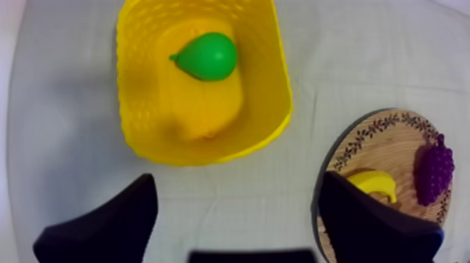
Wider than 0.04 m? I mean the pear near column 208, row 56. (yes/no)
yes
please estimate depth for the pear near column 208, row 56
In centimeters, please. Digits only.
33.8
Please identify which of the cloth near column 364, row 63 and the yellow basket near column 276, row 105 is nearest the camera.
yellow basket
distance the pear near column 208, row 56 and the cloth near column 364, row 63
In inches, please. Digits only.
11.2
